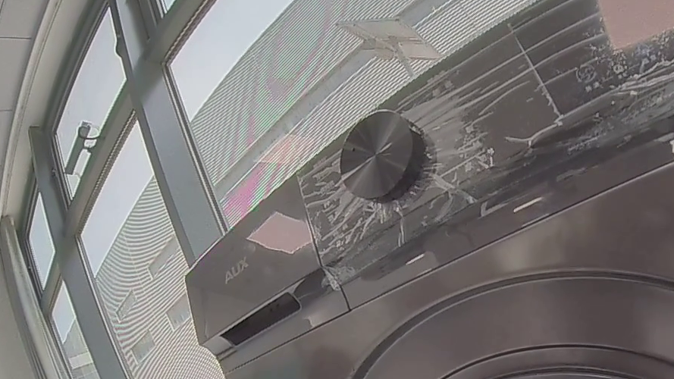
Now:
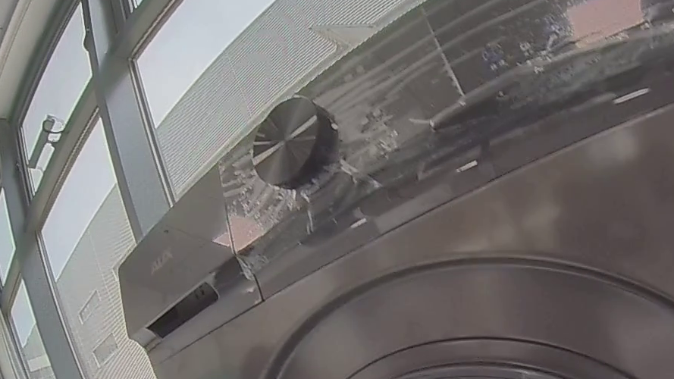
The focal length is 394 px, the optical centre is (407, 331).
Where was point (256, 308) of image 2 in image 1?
[342, 318]
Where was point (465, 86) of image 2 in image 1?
[561, 106]
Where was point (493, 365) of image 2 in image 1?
[582, 372]
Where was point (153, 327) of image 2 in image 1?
[227, 334]
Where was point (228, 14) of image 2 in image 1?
[261, 16]
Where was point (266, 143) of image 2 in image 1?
[355, 157]
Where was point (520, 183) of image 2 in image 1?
[614, 202]
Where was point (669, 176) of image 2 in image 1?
out of view
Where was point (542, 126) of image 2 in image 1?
[635, 148]
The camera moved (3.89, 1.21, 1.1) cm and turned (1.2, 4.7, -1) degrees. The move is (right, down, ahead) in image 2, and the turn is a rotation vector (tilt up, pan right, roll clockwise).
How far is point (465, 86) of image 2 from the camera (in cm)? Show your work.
In image 1: (561, 106)
Lens distortion: too large to triangulate
Depth ≈ 18.5 cm
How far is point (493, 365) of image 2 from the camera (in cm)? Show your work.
In image 1: (582, 372)
Lens distortion: too large to triangulate
Depth ≈ 23.3 cm
